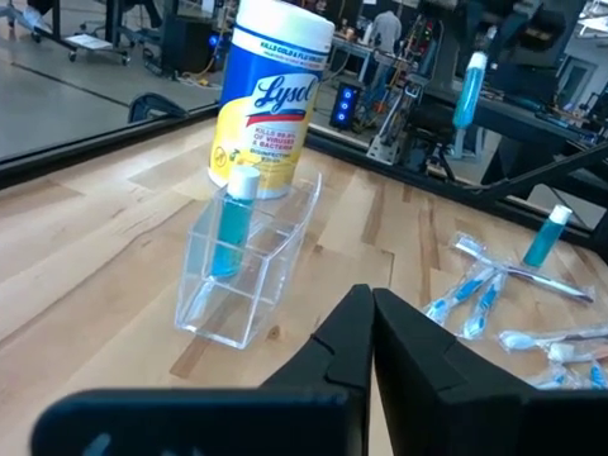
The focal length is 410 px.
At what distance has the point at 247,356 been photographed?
0.963 ft

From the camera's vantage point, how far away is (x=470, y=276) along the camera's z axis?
0.482 meters

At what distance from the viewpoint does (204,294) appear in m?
0.325

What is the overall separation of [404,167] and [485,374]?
2.319 ft

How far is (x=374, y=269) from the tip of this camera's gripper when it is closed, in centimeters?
34.4

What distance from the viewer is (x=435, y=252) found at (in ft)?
1.699

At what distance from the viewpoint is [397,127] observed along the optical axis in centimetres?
72.7

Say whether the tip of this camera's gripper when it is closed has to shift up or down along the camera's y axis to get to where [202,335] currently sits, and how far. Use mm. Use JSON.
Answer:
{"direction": "down", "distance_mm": 56}

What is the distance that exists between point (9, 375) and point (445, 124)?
2.304 ft

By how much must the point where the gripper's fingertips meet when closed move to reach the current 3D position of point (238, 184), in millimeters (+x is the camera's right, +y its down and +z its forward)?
(-69, -54, 218)

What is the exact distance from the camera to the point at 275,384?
2.36 inches

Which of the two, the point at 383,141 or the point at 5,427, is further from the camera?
the point at 383,141

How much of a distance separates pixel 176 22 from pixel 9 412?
3875 millimetres

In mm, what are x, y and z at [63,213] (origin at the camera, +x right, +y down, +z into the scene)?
(-212, -13, 378)

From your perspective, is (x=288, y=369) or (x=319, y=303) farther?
(x=319, y=303)

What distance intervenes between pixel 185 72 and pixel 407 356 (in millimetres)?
4056

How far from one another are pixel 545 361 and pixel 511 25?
40.2cm

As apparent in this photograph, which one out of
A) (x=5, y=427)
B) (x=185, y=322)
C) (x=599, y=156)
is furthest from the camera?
(x=599, y=156)

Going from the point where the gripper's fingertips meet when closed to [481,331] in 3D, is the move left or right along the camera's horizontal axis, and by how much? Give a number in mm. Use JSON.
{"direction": "right", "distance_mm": 157}

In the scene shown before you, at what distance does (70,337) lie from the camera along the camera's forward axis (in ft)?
0.875

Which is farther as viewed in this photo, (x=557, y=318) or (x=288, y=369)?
(x=557, y=318)

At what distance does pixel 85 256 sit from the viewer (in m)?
0.337

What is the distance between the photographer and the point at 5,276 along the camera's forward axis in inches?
11.57

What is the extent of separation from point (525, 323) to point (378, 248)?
0.181 metres

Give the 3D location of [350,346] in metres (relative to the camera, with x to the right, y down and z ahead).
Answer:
(0.008, 0.021, 0.071)

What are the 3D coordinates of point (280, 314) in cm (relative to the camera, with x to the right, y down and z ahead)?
(-1.9, 7.2, 34.3)

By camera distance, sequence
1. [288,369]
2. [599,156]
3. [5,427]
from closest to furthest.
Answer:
[288,369]
[5,427]
[599,156]
